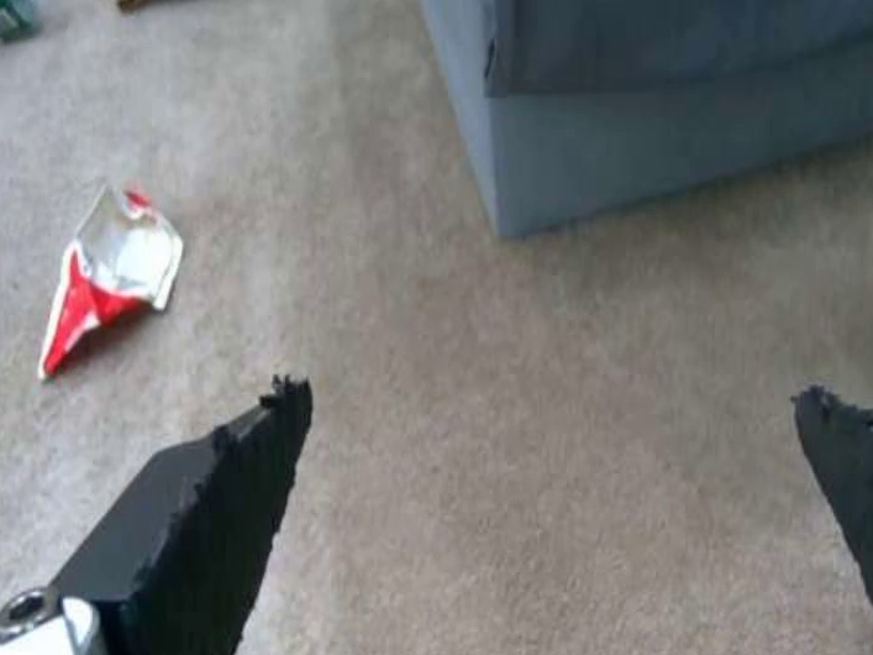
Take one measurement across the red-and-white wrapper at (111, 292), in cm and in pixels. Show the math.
Real size: about 10.3 cm
Edge pixels: (59, 277), (166, 308)
Size in pixels = sqrt((166 - 59)^2 + (308 - 277)^2) = 111 px
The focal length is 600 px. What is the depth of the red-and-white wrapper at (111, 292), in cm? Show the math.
Depth = focal length * real size / size in pixels = 600 * 10.3 / 111 = 55.7 cm
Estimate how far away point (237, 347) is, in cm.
51.9
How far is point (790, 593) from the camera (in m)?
0.38
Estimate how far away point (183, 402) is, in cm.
49.4
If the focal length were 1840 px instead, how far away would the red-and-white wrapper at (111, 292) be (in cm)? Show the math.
Depth = focal length * real size / size in pixels = 1840 * 10.3 / 111 = 170.7 cm
